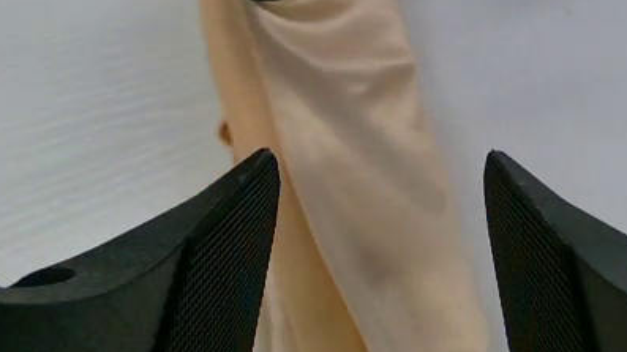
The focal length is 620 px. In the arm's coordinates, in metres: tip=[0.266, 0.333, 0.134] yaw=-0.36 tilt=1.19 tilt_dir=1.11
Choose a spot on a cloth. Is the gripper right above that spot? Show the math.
Cloth: pixel (373, 324)
Going straight down, the gripper lands at: (321, 214)
Error right in the picture ~ 0.023 m
Error up in the picture ~ -0.042 m
Picture right, in the arm's axes = (cos(yaw), sin(yaw)) = (cos(-0.36), sin(-0.36)) = (0.936, -0.352)
Picture up, in the arm's axes = (-sin(yaw), cos(yaw)) = (0.352, 0.936)
Move = error right * picture right + error up * picture up = 0.023 * (0.936, -0.352) + (-0.042) * (0.352, 0.936) = (0.007, -0.047) m
Goal = tip + move = (0.266, 0.333) + (0.007, -0.047) = (0.273, 0.286) m
Length of the move = sqrt(0.007**2 + (-0.047)**2) = 0.048 m
Lined up (within 0.02 m)? 0.048 >= 0.02, so no
